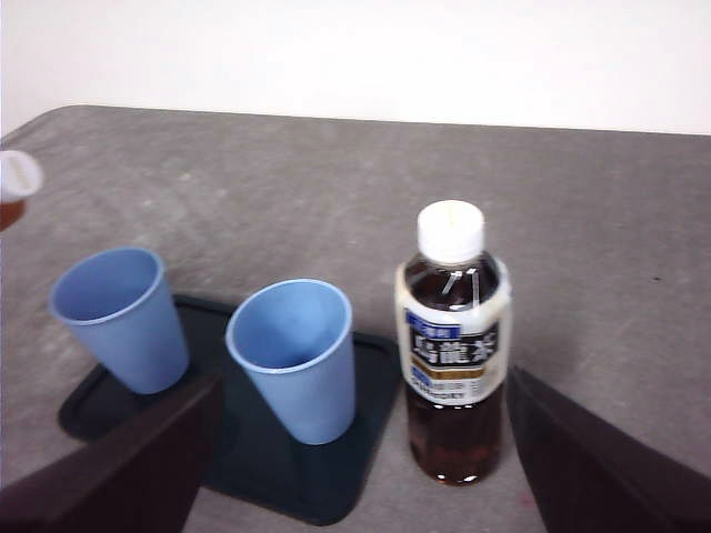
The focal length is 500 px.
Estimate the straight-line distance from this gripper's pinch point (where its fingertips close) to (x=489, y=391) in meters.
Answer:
0.153

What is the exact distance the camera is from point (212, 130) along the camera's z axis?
0.728m

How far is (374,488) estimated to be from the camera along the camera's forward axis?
0.309 m

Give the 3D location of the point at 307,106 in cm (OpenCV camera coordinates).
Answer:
(-7.6, -21.2, 66.8)

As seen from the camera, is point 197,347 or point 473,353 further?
point 197,347

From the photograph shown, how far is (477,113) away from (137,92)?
1.600ft

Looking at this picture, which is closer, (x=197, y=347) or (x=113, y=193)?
(x=197, y=347)

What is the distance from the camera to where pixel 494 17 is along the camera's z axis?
558 mm

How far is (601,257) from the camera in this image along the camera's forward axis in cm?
45.0

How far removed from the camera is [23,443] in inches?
13.94

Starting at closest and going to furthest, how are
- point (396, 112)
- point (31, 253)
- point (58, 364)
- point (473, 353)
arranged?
point (473, 353)
point (58, 364)
point (31, 253)
point (396, 112)

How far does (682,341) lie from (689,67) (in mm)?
339

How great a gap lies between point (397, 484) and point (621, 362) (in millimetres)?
185

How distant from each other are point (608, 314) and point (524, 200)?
0.540 ft

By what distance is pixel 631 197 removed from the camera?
1.707 ft

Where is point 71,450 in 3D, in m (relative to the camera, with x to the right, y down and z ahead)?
(-0.200, 0.127, 0.344)

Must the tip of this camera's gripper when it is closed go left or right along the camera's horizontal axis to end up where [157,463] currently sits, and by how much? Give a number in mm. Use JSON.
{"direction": "left", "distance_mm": 38}

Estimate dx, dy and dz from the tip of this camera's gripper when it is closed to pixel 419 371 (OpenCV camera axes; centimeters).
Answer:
(2.7, 2.4, 13.0)

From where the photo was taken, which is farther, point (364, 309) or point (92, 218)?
point (92, 218)

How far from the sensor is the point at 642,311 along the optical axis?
40.0cm

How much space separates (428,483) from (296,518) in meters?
0.082

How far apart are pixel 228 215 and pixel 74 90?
41.8 centimetres

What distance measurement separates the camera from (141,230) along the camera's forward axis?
1.736ft

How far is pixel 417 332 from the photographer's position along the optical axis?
0.771 feet

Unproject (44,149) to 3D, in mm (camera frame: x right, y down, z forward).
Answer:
(-461, -167, 726)

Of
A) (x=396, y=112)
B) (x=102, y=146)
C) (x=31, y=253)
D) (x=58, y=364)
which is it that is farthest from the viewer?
(x=102, y=146)

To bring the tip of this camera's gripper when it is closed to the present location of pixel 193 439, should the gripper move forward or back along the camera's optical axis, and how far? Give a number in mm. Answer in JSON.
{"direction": "back", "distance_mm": 19}
